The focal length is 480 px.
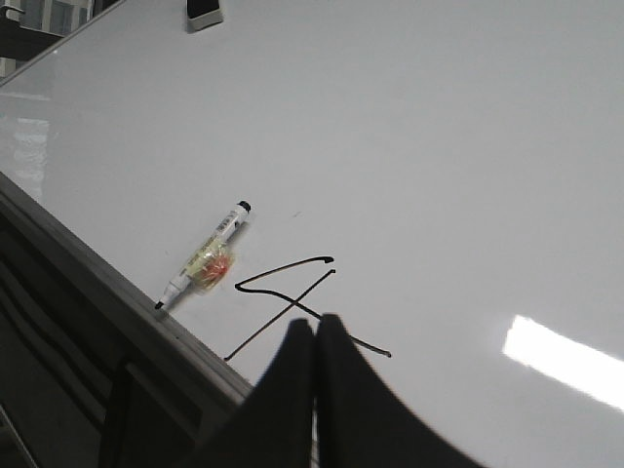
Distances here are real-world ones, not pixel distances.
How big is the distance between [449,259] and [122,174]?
0.412 m

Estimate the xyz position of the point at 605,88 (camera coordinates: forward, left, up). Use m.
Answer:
(0.480, -0.289, 0.135)

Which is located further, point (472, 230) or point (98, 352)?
point (98, 352)

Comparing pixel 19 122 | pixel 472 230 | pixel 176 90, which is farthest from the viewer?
pixel 19 122

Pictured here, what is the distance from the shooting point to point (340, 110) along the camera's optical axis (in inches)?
22.31

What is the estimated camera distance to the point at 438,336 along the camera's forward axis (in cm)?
36.6

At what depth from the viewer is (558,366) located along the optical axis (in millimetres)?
332

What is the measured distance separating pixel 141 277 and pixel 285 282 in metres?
0.154

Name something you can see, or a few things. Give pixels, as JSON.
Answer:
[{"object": "dark eraser-like block", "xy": [202, 11]}]

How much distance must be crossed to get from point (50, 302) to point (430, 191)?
1.766ft

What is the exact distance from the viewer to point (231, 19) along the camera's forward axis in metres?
0.778

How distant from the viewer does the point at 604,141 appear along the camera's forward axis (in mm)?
440

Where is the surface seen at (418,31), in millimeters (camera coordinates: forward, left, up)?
(625, -134, 250)

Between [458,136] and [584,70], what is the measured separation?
5.99 inches

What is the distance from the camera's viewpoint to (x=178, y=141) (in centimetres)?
60.9

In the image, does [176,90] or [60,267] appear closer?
[60,267]

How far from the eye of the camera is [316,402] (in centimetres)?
9.5

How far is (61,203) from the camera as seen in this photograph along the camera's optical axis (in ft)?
1.928
